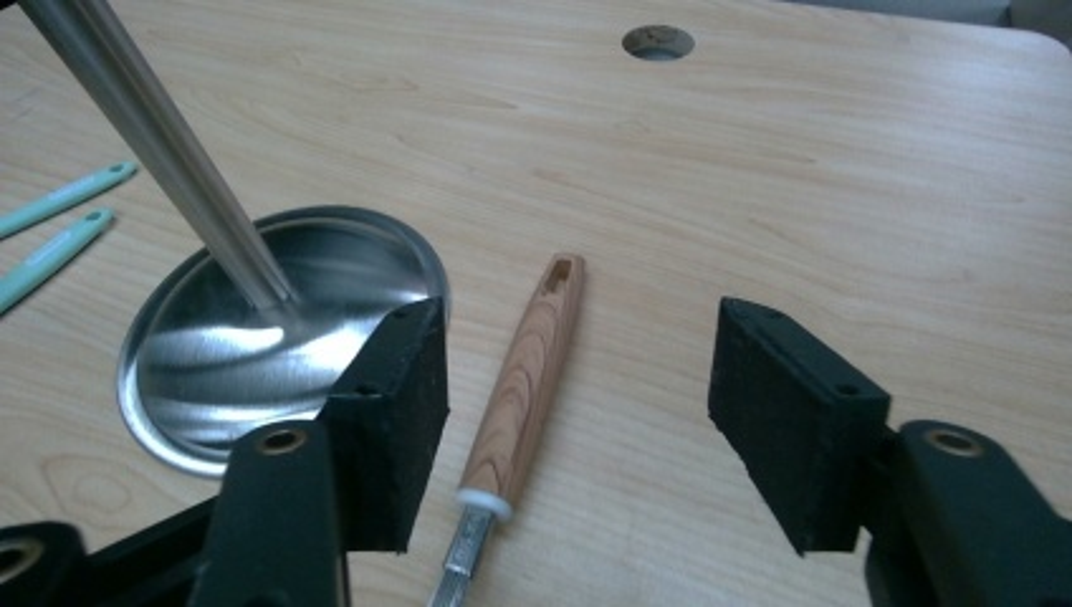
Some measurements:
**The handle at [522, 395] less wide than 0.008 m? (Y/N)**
N

